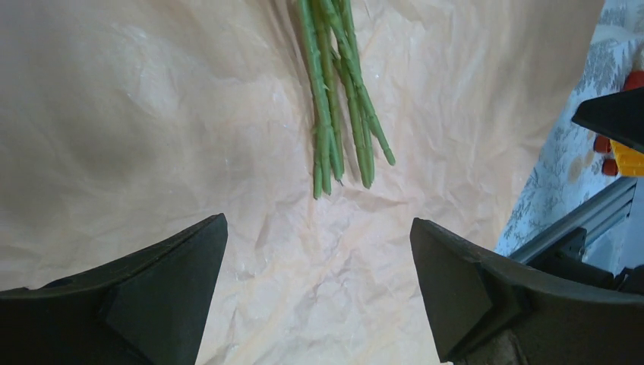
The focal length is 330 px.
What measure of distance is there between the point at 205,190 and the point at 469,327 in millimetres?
137

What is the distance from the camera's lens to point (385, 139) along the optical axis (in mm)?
223

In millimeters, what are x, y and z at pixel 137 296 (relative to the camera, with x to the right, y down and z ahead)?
(-46, 27, 80)

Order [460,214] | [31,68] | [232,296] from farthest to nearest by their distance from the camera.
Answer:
1. [460,214]
2. [232,296]
3. [31,68]

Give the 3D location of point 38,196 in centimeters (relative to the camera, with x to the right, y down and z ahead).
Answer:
(-11.8, 0.4, 13.3)

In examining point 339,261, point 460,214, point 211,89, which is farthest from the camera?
point 460,214

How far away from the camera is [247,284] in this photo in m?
0.200

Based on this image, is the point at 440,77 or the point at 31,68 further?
the point at 440,77

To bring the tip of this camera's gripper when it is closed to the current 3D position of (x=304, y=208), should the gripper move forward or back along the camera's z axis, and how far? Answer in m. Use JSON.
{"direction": "forward", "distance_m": 0.065}

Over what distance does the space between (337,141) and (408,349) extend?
223 mm

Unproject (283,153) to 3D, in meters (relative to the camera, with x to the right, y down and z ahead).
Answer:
(-0.024, -0.020, 0.197)

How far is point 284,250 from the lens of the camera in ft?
0.692

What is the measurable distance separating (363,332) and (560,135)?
0.335 meters

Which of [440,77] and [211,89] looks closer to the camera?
[211,89]

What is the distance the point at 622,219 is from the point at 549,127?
15.15 inches

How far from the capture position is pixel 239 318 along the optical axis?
0.199 meters

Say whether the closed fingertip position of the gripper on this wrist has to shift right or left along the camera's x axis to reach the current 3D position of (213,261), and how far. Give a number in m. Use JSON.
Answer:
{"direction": "left", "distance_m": 0.043}

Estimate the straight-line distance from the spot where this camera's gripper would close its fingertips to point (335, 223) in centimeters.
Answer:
8.3

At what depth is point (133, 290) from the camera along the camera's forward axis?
0.078 metres

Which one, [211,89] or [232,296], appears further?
[232,296]

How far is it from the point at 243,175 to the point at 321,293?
108mm

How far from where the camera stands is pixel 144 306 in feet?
0.272

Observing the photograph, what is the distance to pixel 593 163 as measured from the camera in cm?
46.6

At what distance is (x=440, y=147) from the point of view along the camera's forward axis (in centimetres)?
27.5

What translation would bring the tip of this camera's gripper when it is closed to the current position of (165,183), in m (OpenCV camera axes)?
(-0.074, -0.020, 0.008)

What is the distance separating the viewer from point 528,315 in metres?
0.066

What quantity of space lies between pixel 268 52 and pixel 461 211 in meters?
0.233
